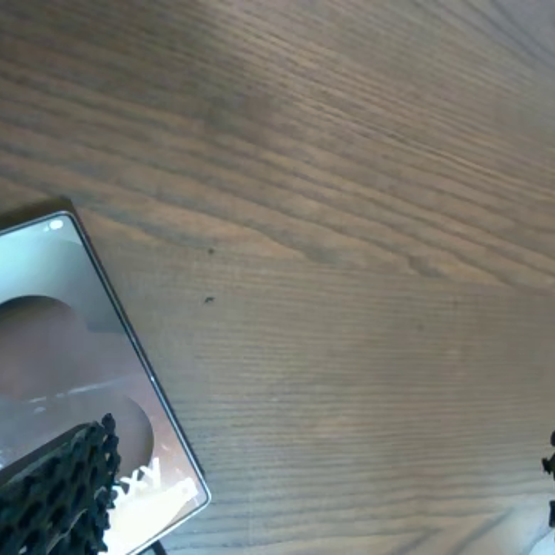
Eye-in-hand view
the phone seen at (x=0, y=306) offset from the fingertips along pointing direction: 0.114 m
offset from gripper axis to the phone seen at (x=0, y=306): 0.147 m left, then 0.032 m down
